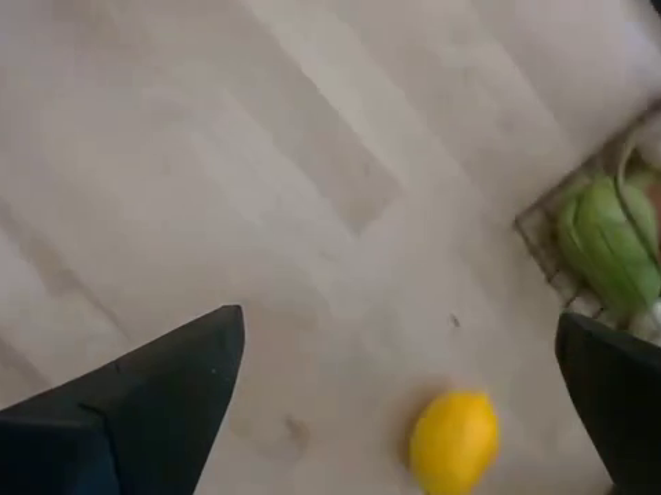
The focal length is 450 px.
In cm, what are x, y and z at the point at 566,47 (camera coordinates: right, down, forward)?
(19.6, -16.6, 35.3)

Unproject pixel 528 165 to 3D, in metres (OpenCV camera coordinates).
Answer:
(0.155, -0.064, 0.339)

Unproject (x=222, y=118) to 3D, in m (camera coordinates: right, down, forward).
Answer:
(-0.068, -0.081, 0.288)

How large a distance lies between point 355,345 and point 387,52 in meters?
0.21

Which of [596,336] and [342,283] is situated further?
[342,283]

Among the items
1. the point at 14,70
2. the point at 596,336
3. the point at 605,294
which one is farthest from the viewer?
the point at 605,294

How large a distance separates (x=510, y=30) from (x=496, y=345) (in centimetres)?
24.7

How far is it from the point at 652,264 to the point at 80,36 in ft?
1.31

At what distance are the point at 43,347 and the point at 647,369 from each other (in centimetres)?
28.7

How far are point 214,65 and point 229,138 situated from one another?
0.05 m

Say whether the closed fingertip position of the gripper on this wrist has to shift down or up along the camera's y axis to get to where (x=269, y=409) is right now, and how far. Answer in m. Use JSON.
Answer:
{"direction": "down", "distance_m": 0.084}

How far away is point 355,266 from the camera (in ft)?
0.99

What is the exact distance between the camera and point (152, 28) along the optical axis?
0.924 ft

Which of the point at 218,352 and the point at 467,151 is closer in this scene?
the point at 218,352

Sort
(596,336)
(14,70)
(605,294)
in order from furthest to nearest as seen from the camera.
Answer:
(605,294)
(14,70)
(596,336)

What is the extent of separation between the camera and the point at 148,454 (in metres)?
0.07

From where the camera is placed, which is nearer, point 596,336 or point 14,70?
point 596,336

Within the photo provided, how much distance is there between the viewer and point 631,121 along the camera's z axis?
1.194ft

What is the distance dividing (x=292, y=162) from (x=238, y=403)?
0.16 m

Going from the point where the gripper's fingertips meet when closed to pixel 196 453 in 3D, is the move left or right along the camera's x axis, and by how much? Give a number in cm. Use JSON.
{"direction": "left", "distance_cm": 4.4}

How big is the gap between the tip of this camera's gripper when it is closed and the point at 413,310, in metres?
0.21

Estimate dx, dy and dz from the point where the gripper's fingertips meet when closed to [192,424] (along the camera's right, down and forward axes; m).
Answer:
(-0.044, 0.013, -0.026)

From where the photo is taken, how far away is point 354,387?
29.8 centimetres

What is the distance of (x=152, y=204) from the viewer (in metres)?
0.28

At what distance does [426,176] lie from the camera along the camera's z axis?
318 millimetres

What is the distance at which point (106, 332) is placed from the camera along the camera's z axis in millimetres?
267

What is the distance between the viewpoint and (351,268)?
30.2cm
